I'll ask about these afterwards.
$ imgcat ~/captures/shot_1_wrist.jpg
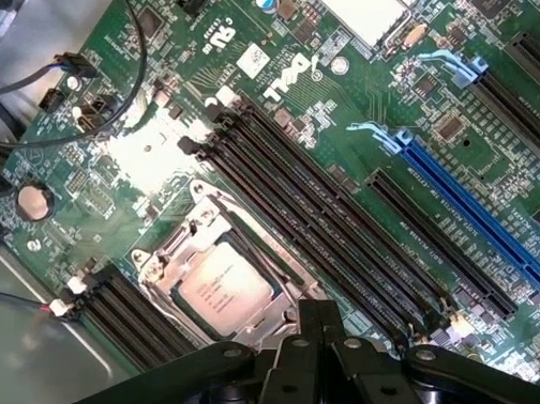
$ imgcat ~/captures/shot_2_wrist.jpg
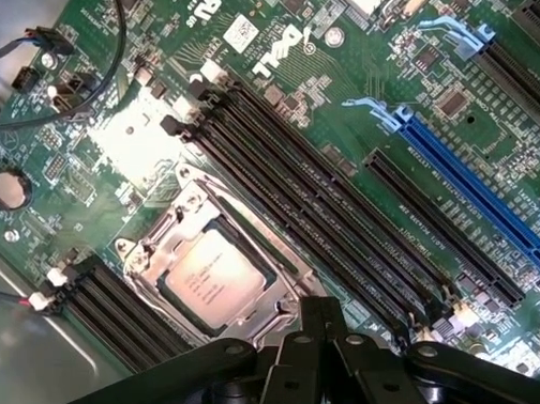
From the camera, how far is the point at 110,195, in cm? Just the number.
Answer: 22.3
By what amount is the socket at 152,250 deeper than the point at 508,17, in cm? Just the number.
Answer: 5.7
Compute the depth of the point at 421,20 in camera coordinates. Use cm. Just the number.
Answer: 16.9
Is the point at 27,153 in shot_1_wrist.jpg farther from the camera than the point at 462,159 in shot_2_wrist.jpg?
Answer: Yes
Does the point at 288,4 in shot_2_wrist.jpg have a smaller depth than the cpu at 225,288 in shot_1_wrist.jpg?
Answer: Yes
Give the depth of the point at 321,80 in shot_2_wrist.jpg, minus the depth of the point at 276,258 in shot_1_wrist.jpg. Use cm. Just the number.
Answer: -3.3
